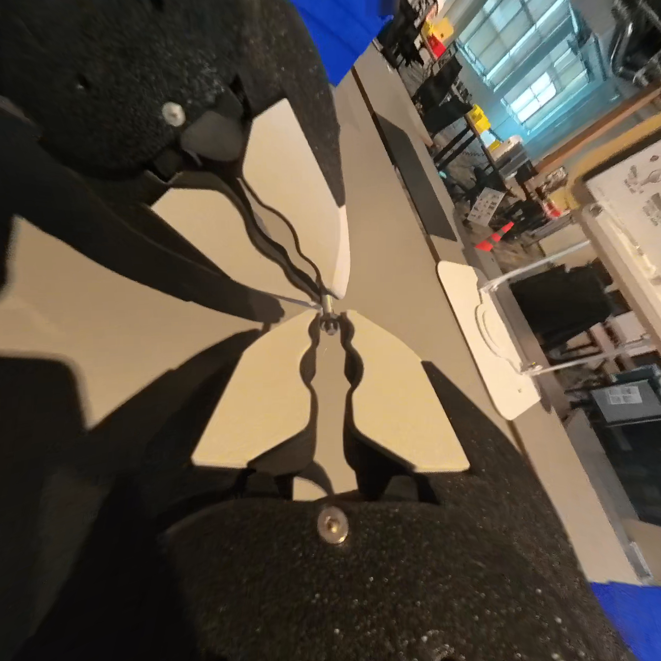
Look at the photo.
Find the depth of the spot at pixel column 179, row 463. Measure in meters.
Around 0.062 meters.
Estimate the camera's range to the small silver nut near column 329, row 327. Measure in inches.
The small silver nut near column 329, row 327 sits about 5.6 inches away.
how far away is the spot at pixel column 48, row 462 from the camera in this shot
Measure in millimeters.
Maybe 111 millimeters.
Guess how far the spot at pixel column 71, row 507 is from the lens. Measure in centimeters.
11.0 centimeters from the camera.
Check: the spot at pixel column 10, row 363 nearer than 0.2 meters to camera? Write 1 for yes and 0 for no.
1
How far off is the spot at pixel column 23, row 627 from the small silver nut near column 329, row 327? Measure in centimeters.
Straight line: 15.2 centimeters.
